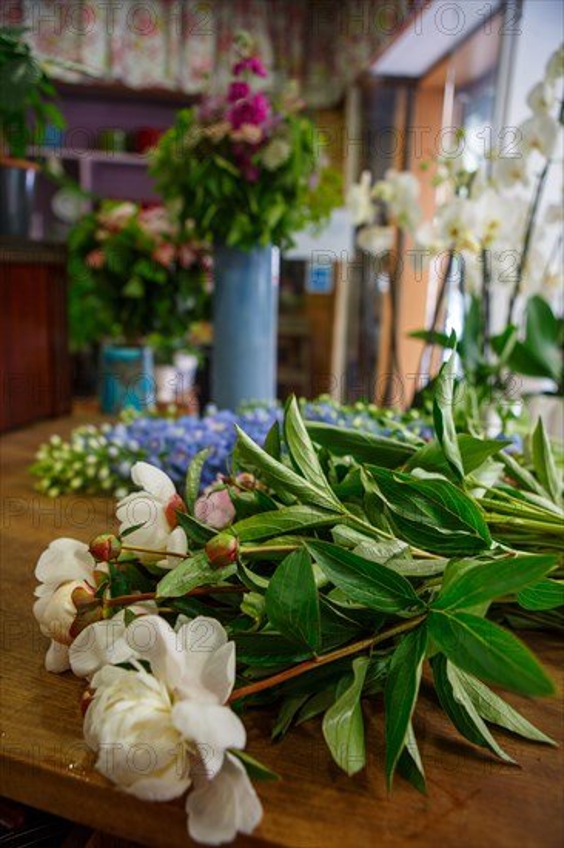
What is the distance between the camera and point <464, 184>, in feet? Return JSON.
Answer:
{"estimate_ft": 5.4}
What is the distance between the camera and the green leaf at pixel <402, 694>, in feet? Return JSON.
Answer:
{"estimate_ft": 2.8}
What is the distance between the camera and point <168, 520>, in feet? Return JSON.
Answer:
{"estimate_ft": 3.2}
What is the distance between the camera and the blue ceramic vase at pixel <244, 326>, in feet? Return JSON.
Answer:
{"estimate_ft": 5.9}
